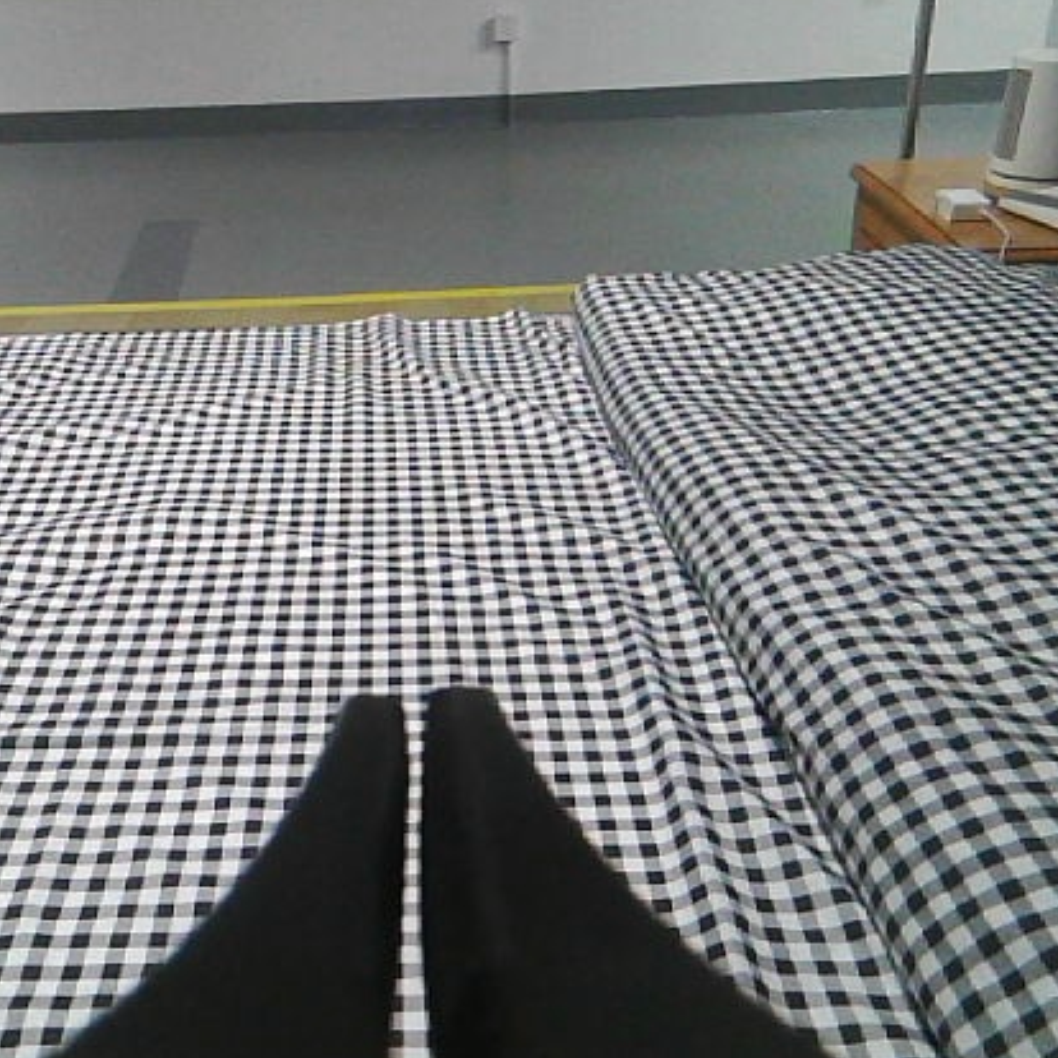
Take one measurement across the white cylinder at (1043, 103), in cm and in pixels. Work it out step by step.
Physical size ≈ 18.0 cm
Edge pixels: (1034, 181), (1051, 49)
Size in pixels = √((1051 − 1034)² + (181 − 49)²) = 133 px
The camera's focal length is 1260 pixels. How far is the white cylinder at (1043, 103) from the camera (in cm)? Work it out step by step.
Distance = focal length × physical size ÷ size in pixels = 1260 × 18.0 ÷ 133 = 170.5 cm
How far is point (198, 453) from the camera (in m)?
1.177
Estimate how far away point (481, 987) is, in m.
0.072
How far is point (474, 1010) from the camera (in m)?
0.071
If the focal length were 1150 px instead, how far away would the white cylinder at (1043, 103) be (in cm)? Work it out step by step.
Distance = focal length × physical size ÷ size in pixels = 1150 × 18.0 ÷ 133 = 155.6 cm
